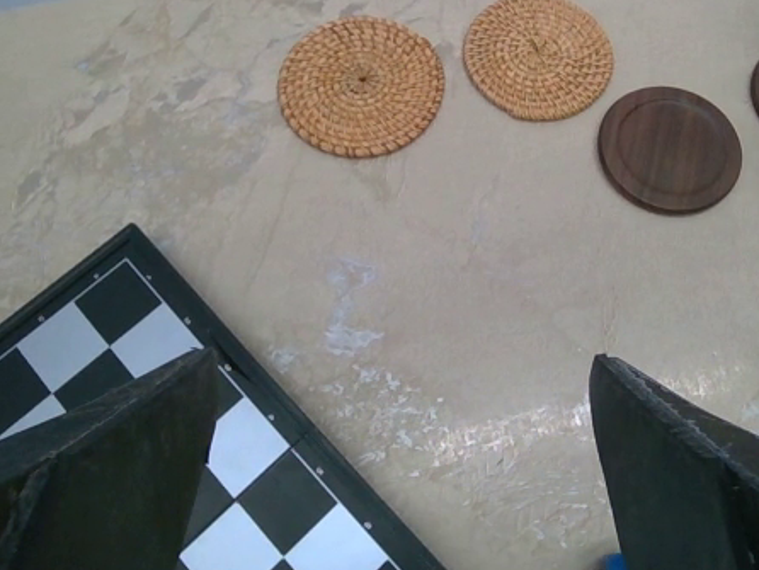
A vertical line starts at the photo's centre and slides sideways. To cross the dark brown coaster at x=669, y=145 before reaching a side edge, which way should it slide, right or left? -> Right.
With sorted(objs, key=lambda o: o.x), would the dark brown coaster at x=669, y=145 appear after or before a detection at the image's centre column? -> After.
